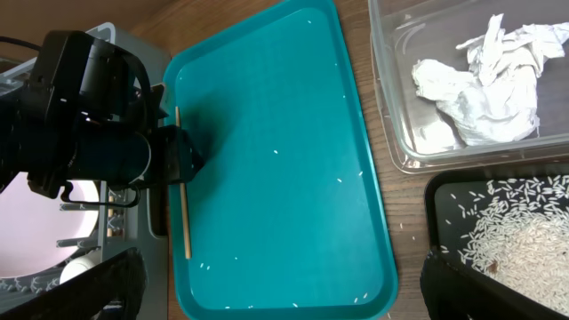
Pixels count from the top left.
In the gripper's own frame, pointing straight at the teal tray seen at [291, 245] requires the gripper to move down.
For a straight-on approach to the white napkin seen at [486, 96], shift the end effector 18.4 centimetres right and 1.5 centimetres up.
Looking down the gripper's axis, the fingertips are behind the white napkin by 18.8 centimetres.
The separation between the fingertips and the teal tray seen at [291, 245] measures 27.4 centimetres.
